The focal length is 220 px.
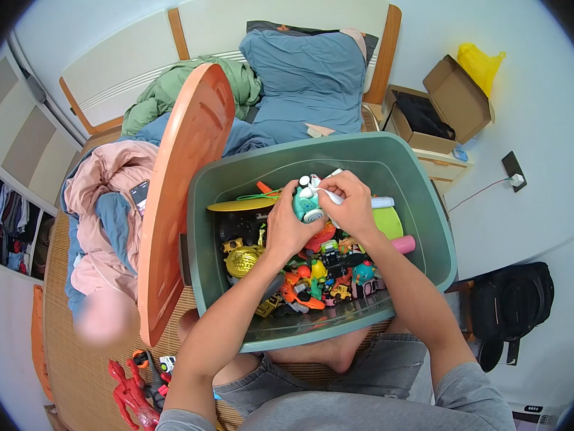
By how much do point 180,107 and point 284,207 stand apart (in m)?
0.223

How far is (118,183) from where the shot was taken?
527 mm

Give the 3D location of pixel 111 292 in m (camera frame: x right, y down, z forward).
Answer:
(-0.558, 0.236, 0.507)

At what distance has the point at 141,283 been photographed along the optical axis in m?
0.255

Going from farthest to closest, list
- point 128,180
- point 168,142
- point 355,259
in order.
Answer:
1. point 128,180
2. point 355,259
3. point 168,142

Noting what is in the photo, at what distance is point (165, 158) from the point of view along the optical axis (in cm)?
22.8

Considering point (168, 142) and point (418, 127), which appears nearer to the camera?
point (168, 142)

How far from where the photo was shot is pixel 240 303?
303 mm

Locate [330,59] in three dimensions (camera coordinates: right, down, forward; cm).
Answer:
(14.5, -52.2, 59.6)

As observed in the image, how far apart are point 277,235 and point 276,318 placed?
306 mm

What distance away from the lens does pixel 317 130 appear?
669mm

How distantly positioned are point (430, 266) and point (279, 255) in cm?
34.7

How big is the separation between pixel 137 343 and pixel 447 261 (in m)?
0.941

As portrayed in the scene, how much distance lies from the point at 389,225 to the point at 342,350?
35.1cm

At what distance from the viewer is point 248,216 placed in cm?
49.8

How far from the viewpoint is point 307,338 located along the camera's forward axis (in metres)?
0.321

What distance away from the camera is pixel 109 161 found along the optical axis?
49.4cm

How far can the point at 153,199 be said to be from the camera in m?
0.234

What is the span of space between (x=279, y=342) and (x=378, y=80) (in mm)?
949

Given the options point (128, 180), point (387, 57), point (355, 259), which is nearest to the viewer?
point (355, 259)

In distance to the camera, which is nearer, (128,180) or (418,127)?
(128,180)

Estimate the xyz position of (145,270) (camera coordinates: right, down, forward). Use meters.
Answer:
(-0.193, 0.073, 0.250)
